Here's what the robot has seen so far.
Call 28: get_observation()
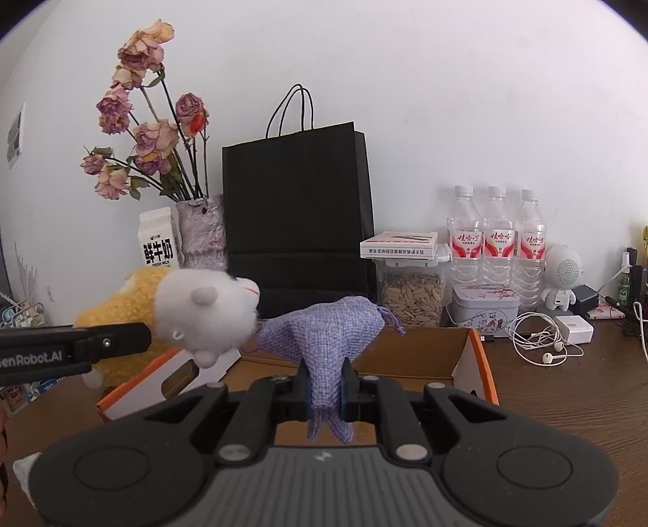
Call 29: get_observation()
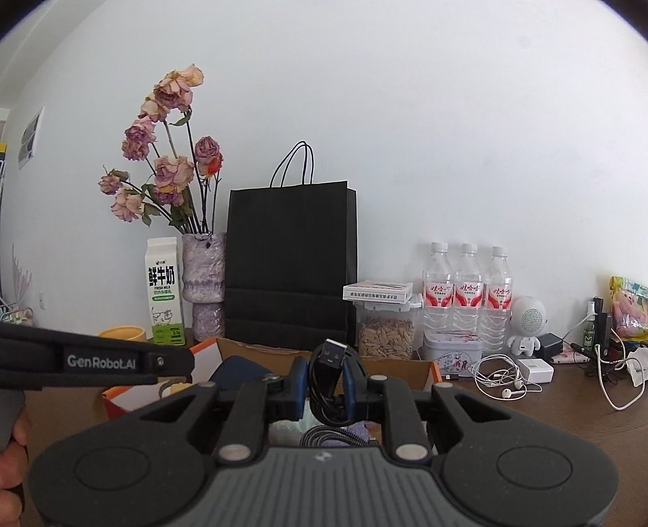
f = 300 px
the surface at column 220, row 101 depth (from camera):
0.654 metres
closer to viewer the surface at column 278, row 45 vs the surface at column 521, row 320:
The surface at column 521, row 320
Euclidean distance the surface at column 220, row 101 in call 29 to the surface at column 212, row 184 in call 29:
0.245 metres
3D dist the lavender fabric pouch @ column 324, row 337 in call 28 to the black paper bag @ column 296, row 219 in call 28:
0.377 metres
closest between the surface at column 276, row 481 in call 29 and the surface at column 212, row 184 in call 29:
The surface at column 276, row 481 in call 29
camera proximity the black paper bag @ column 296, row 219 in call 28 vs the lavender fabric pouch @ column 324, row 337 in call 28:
The lavender fabric pouch
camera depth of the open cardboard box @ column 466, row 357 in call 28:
0.296 metres
